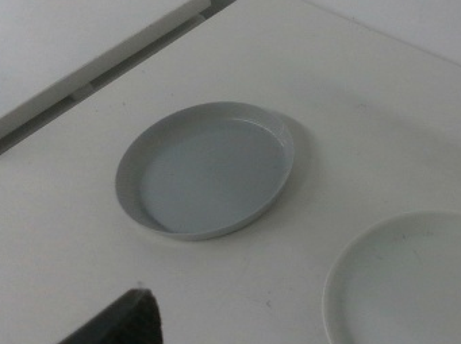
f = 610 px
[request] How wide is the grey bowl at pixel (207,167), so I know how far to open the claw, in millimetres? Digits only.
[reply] 181
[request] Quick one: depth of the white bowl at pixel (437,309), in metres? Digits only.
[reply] 0.494
